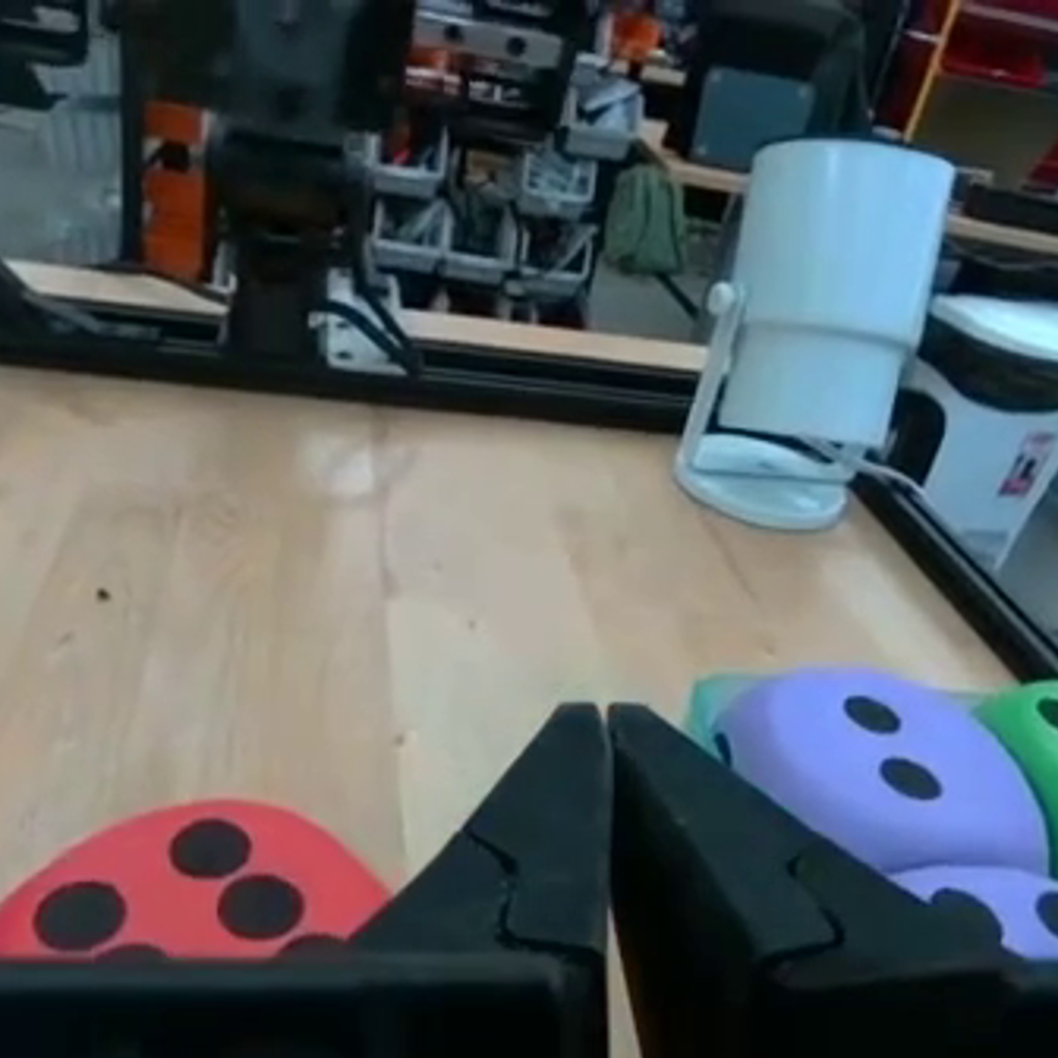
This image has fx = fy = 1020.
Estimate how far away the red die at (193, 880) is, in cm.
20.4
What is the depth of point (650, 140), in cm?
211.1
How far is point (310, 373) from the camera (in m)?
0.605
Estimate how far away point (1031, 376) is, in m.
2.045
